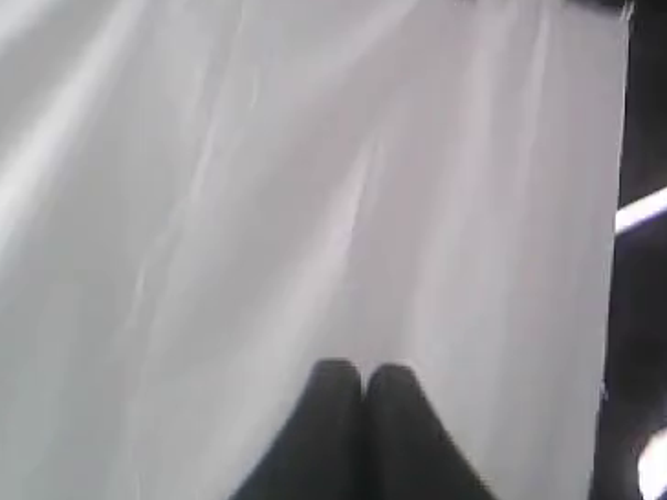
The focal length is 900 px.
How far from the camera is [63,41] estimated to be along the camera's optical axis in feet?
1.703

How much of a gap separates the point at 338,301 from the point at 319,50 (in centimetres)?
15.9

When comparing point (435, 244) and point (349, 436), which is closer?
point (349, 436)

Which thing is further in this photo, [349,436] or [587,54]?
[587,54]

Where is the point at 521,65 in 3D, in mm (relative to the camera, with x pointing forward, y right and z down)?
(532, 113, -111)

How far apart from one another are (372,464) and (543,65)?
474 millimetres

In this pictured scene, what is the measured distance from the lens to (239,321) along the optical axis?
1.520 feet

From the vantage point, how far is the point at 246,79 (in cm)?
51.8

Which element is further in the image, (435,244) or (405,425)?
(435,244)

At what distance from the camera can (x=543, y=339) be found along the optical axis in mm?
456

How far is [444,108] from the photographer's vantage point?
1.700 feet

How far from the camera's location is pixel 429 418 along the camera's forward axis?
0.101 metres

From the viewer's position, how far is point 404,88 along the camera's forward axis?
0.521 m

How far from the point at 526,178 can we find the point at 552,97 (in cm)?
6.1

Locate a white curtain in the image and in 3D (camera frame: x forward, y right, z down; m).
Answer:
[147, 187], at (0.490, -0.100, -0.034)

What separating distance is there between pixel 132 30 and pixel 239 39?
0.201 feet

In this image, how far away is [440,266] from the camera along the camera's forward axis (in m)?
0.470

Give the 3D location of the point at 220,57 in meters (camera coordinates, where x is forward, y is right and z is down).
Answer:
(0.523, -0.066, -0.112)
